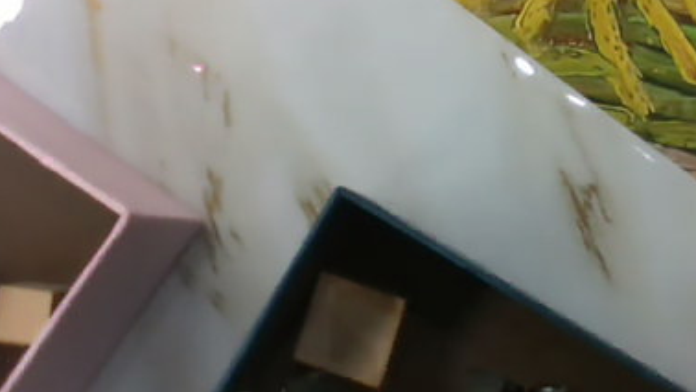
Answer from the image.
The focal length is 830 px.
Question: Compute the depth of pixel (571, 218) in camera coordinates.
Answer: 30.3 cm

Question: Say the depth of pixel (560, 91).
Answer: 30.6 cm

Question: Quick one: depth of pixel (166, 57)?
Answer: 32.5 cm

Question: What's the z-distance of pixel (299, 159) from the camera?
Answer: 31.7 cm

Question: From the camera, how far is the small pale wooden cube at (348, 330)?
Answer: 28.8 cm

